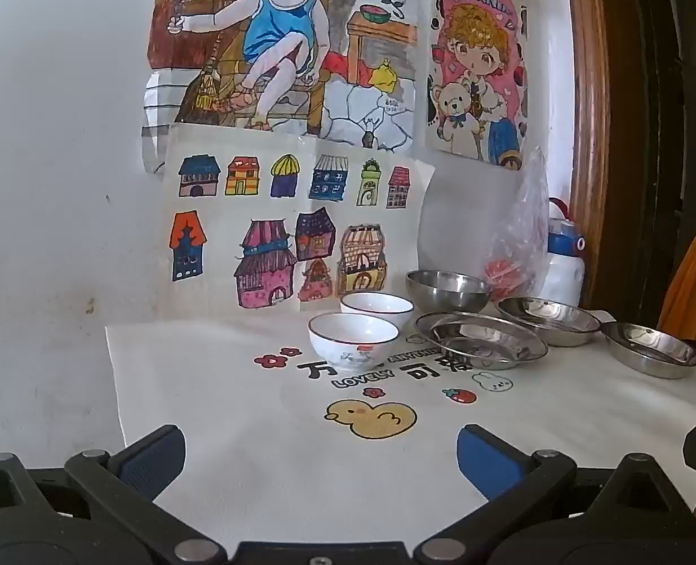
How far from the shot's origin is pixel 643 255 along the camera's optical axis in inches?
31.86

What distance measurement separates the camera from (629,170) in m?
0.73

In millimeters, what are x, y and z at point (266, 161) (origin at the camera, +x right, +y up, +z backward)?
(-96, 149, -493)

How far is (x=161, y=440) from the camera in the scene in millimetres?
106

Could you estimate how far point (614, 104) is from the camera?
654 mm

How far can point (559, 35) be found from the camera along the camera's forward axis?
0.69 meters

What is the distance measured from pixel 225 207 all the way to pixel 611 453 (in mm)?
474

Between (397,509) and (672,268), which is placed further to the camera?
(672,268)

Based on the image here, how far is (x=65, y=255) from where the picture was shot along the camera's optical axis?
391 millimetres

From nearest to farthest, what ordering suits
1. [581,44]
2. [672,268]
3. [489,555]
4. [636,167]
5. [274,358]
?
1. [489,555]
2. [274,358]
3. [581,44]
4. [636,167]
5. [672,268]

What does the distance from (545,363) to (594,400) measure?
9.4 cm

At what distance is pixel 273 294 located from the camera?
54.0cm

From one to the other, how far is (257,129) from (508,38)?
52.7cm

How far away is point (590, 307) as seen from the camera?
2.423 feet

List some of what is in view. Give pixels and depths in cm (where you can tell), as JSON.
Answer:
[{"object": "white printed tablecloth", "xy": [569, 418], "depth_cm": 33.2}, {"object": "steel bowl", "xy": [447, 289]}]

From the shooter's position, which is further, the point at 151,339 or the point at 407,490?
the point at 151,339

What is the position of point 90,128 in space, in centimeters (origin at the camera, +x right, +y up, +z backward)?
(-27.3, 17.6, -37.4)

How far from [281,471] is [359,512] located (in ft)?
0.19
